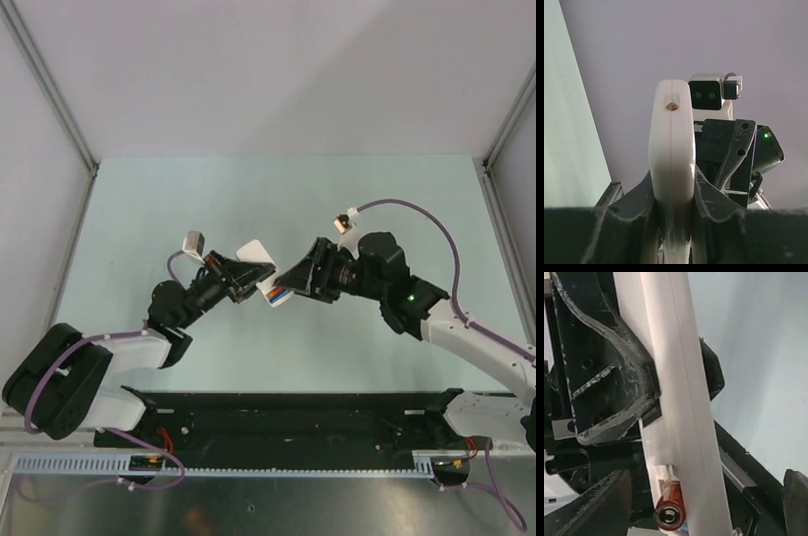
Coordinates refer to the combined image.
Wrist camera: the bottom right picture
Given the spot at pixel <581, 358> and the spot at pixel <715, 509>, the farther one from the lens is the spot at pixel <581, 358>.
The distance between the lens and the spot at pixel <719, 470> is 14.1 cm.
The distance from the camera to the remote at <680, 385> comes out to 13.9 cm.
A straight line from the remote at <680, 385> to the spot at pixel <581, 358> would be 8.8 cm long.
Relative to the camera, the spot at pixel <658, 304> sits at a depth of 14.2 cm.
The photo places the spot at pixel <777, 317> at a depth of 45.7 cm.
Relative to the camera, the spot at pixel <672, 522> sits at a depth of 13.8 cm.
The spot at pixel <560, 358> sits 22.3 cm from the camera.
